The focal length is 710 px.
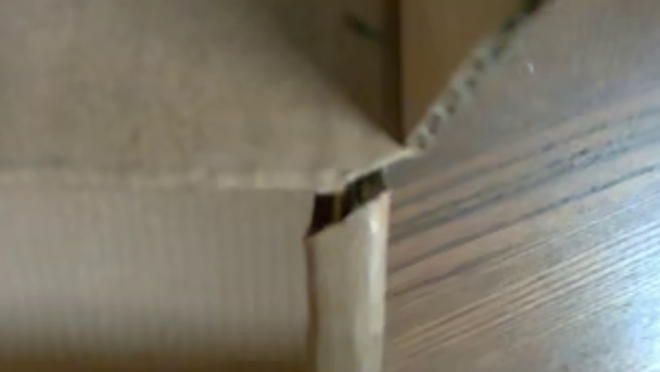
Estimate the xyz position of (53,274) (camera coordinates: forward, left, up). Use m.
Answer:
(0.204, 0.078, -0.025)

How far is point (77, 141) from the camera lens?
14.1 centimetres

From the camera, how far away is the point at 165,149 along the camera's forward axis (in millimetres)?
139

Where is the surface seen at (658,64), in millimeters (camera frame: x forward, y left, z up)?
(242, -114, 42)

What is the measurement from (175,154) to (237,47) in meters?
0.025

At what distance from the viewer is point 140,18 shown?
0.484 feet

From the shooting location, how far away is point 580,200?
246 mm

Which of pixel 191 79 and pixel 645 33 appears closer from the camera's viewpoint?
pixel 191 79

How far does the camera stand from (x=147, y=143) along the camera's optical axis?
0.140m

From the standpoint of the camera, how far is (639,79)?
0.795ft

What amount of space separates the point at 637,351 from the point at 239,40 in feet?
0.634

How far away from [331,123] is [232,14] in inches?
1.28

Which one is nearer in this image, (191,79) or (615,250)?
(191,79)

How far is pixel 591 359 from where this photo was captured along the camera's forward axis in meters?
0.254

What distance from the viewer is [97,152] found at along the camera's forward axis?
14.0 cm

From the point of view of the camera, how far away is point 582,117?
24.3 cm

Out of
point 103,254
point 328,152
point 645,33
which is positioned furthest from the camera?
point 645,33

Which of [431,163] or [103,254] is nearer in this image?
[103,254]

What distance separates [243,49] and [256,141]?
21mm

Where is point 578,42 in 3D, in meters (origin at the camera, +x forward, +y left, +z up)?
(0.239, -0.085, 0.049)

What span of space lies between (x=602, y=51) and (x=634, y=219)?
0.061 metres

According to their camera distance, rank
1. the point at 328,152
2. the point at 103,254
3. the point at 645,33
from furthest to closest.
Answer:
1. the point at 645,33
2. the point at 103,254
3. the point at 328,152
